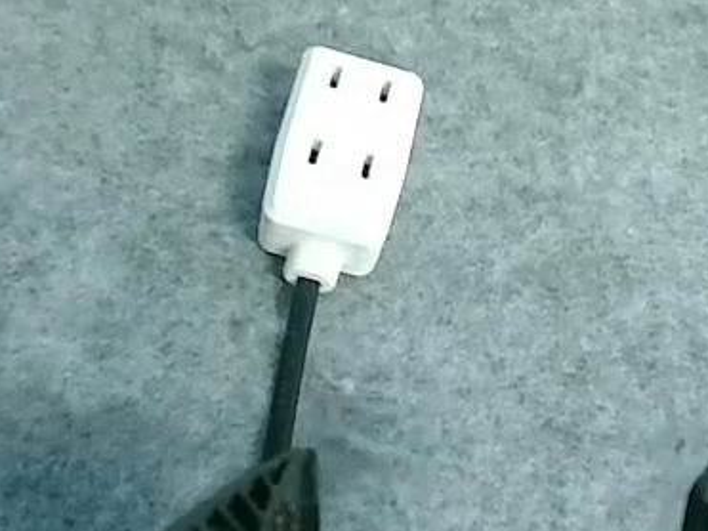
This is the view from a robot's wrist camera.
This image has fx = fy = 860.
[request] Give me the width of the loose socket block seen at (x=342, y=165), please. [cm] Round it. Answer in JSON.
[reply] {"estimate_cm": 3}
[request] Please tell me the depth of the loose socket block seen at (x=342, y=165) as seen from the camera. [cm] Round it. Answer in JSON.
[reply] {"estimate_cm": 20}
